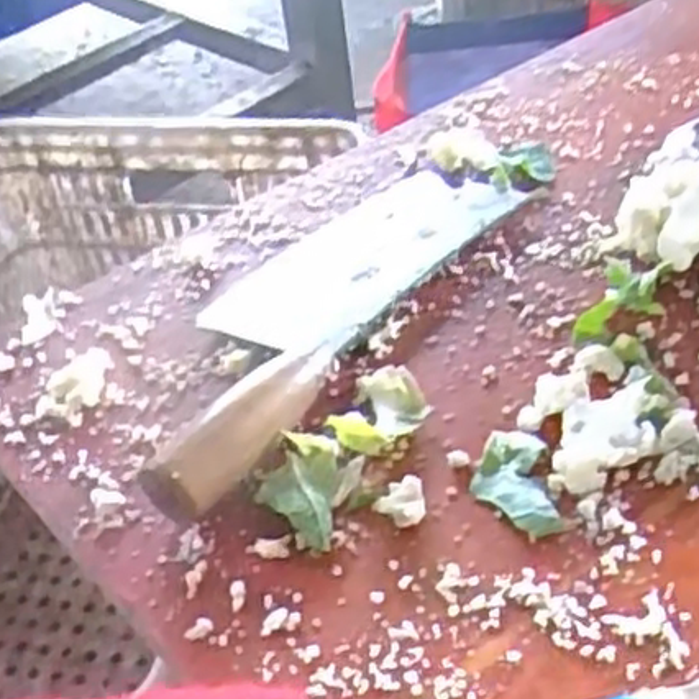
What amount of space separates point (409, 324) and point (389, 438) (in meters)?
0.080

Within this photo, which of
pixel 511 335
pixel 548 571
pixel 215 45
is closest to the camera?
pixel 548 571

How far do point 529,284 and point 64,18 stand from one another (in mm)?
1093

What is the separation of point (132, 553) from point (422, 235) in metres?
0.218

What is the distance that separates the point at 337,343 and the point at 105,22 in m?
1.091

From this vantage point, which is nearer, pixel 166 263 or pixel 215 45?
pixel 166 263

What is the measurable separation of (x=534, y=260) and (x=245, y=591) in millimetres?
226

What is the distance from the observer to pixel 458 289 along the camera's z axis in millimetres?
518

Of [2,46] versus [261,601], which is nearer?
[261,601]

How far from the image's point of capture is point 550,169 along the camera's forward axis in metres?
0.589

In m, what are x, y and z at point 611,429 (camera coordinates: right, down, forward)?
(0.101, 0.031, 0.421)

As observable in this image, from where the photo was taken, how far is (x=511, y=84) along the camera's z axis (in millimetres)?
665

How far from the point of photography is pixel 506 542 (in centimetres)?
39.8

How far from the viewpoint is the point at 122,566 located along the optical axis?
1.348 ft

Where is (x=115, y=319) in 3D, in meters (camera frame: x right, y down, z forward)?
(-0.113, -0.014, 0.537)

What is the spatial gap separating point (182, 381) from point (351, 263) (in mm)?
104

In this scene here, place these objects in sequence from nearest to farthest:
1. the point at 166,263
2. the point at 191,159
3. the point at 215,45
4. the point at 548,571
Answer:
the point at 548,571 → the point at 166,263 → the point at 191,159 → the point at 215,45

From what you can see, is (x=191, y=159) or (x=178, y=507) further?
(x=191, y=159)

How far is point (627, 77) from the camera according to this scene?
2.136 ft

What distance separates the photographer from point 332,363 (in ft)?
1.557

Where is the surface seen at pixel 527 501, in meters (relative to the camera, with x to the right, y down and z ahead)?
(0.067, 0.057, 0.407)

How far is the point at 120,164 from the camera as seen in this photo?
2.831ft

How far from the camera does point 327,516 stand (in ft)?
1.346
